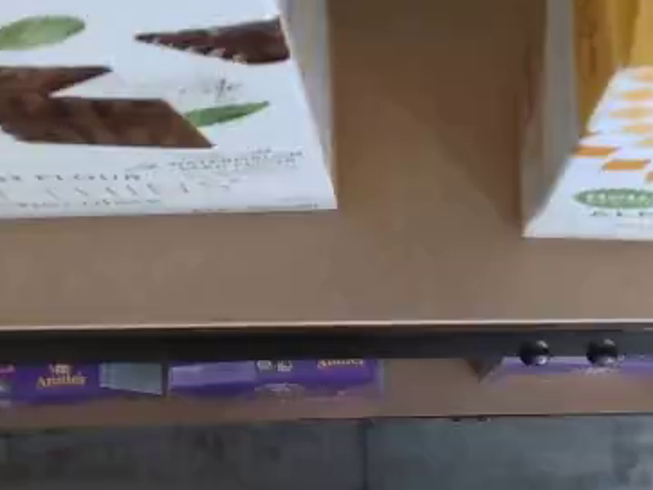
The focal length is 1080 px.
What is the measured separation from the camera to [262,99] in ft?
0.631

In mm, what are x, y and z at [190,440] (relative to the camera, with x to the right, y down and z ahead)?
(-121, 175, 1002)

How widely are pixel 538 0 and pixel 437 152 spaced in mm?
51

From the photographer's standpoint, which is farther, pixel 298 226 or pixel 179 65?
pixel 298 226

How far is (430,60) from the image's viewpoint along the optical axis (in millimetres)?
291

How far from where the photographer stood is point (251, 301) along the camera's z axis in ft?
0.925

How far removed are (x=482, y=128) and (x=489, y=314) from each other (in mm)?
50

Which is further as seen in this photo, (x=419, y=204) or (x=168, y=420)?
(x=168, y=420)

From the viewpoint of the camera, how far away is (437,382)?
0.918 m

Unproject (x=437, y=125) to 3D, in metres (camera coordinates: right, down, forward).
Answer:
(0.029, -0.032, 0.287)

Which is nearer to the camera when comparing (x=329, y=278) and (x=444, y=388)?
(x=329, y=278)

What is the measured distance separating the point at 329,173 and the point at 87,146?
6.1 centimetres

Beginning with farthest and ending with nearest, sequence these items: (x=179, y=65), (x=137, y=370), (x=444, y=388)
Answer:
(x=444, y=388) → (x=137, y=370) → (x=179, y=65)

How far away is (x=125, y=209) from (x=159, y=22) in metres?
0.127

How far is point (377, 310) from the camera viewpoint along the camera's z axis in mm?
279

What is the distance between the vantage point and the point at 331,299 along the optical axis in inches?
11.04

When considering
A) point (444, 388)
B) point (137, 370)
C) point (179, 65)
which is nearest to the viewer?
point (179, 65)

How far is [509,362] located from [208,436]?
0.370m

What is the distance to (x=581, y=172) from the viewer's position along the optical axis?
205mm

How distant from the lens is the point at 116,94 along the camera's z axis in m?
0.186

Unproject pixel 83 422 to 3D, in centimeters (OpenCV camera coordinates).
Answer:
(-20.2, 14.9, 95.0)

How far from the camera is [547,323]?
27.7 cm

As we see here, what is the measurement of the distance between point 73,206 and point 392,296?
0.082 metres
